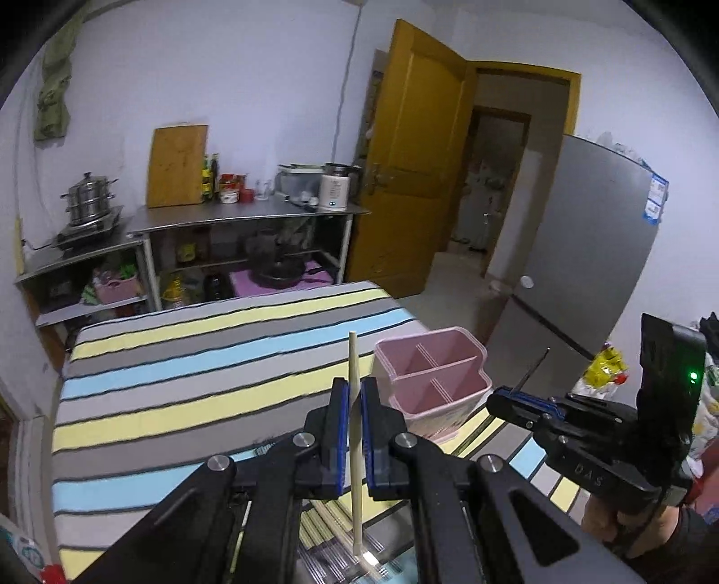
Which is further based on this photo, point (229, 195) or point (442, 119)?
point (442, 119)

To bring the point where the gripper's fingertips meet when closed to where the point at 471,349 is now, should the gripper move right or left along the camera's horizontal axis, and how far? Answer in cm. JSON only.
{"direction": "right", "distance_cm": 16.7}

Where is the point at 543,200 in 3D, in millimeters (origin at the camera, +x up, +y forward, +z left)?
(1182, 2234, -1980)

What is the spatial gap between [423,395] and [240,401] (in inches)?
10.85

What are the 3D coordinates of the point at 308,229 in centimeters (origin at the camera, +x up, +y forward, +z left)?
(53.1, 170.7, 30.7)

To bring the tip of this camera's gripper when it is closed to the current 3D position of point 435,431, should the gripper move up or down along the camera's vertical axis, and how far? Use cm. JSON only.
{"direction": "down", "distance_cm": 13.2}

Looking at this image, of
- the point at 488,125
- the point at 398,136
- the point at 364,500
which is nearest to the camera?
the point at 364,500

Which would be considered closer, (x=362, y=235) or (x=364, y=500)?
(x=364, y=500)

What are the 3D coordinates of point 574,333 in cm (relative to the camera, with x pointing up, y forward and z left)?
(-8.7, 88.7, -91.5)

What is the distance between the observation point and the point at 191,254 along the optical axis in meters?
1.332

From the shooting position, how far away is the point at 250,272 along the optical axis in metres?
1.498

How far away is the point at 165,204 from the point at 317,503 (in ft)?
5.159

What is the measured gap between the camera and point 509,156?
2.761 m

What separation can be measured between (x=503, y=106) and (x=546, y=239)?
2627mm

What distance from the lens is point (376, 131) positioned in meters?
1.345

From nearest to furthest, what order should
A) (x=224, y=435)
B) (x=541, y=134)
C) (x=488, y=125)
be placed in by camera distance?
(x=224, y=435)
(x=541, y=134)
(x=488, y=125)

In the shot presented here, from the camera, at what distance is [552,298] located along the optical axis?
0.959 metres

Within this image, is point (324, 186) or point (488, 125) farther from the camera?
point (488, 125)

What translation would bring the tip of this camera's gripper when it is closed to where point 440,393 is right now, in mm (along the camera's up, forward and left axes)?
(-72, 207, -110)

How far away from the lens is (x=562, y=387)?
3.106ft

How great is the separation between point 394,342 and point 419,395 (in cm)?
7.9

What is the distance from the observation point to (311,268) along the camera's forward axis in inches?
64.81

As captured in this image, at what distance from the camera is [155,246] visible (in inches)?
45.29

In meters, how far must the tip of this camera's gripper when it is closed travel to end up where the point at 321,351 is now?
0.396

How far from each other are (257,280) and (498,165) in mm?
3443

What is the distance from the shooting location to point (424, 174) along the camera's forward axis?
1.677 metres

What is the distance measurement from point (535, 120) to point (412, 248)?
2.236m
